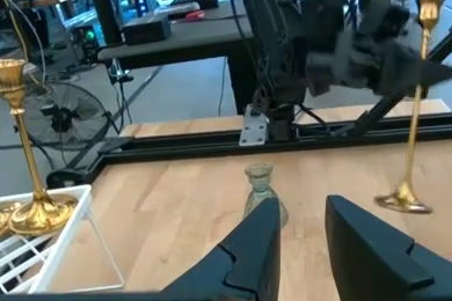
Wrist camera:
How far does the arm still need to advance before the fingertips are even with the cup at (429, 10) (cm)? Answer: 36.6 centimeters.
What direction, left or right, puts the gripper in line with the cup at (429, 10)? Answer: Right.
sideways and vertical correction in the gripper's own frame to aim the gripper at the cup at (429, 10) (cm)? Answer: Right by 18.1 centimeters, up by 5.3 centimeters.
